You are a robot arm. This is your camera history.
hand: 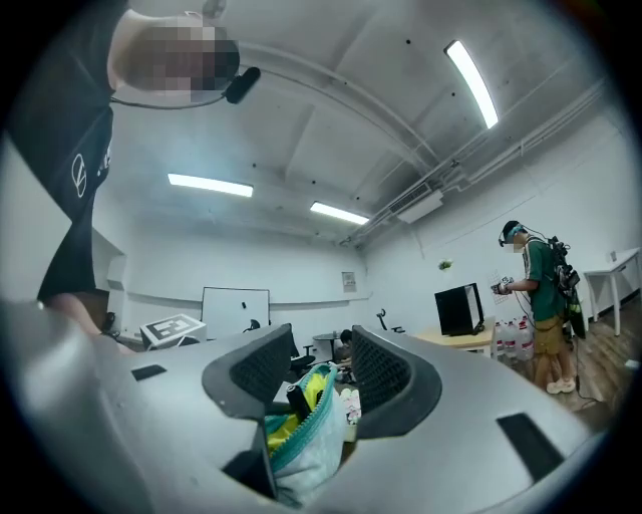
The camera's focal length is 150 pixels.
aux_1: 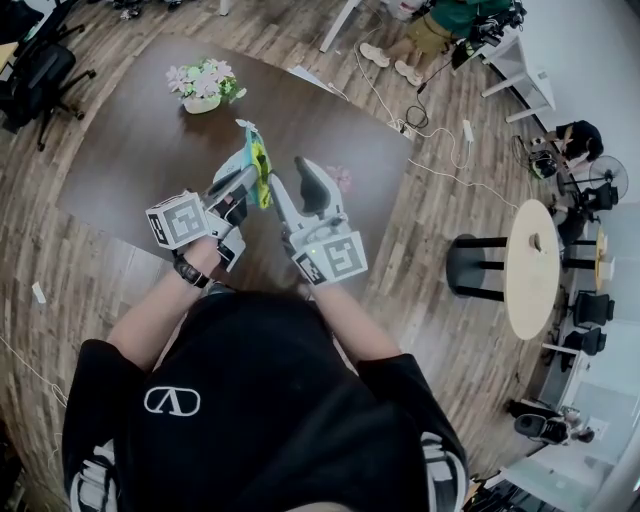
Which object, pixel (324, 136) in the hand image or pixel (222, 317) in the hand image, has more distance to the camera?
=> pixel (222, 317) in the hand image
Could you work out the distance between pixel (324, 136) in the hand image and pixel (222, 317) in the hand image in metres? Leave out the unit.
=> 3.46
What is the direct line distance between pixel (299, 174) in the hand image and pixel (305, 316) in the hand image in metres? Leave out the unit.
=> 2.94
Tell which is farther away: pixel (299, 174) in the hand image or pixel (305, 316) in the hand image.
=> pixel (305, 316) in the hand image
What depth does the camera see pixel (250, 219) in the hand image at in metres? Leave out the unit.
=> 3.12
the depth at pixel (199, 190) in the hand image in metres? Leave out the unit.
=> 2.41
